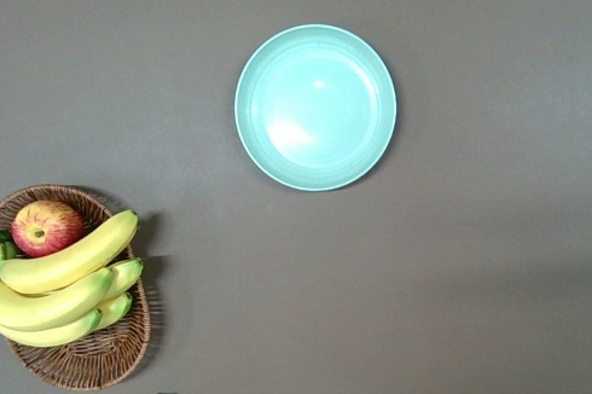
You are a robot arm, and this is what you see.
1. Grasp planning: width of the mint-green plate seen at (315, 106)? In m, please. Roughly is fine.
0.20 m.
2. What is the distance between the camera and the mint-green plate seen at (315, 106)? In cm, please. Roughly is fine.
59 cm.
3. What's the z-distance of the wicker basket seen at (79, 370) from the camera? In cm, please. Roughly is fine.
64 cm.
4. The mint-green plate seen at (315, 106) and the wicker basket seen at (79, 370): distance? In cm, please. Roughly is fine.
48 cm.
